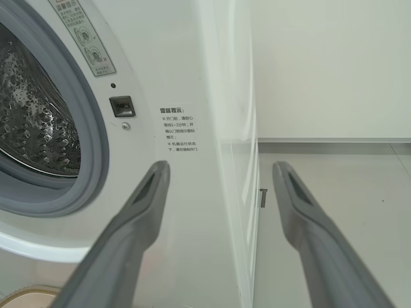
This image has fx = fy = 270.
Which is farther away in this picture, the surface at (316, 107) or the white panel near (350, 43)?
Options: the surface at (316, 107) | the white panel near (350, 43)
the surface at (316, 107)
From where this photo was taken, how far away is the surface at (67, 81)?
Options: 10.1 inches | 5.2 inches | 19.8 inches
10.1 inches
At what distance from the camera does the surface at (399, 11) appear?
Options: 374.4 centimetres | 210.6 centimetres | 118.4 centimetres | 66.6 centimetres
66.6 centimetres
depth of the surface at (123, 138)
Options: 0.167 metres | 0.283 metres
0.283 metres
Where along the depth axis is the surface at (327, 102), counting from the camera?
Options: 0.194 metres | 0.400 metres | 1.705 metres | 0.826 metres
0.826 metres
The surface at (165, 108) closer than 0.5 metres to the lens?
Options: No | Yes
Yes
